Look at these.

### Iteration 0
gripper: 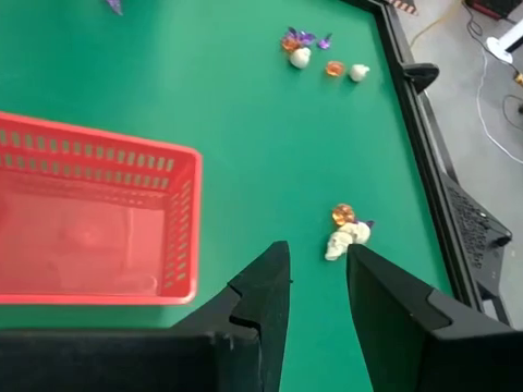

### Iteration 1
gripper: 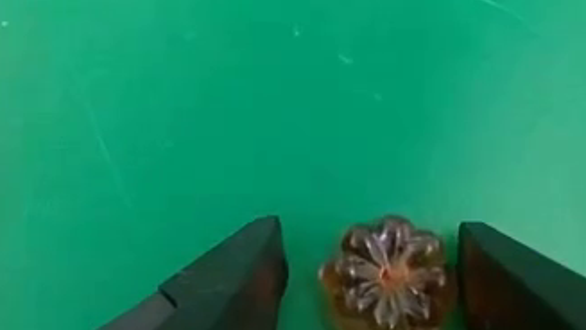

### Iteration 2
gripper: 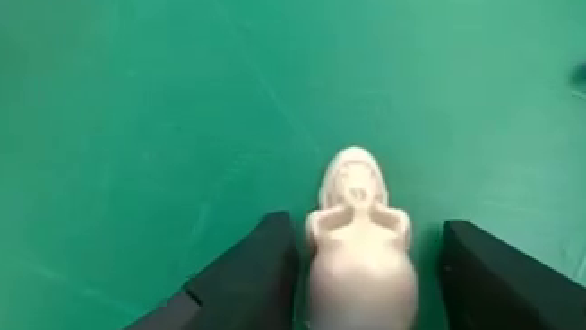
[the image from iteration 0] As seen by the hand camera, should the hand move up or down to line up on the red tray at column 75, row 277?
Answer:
Camera frame says down.
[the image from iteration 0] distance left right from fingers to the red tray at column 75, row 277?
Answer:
Approximately 160 mm left.
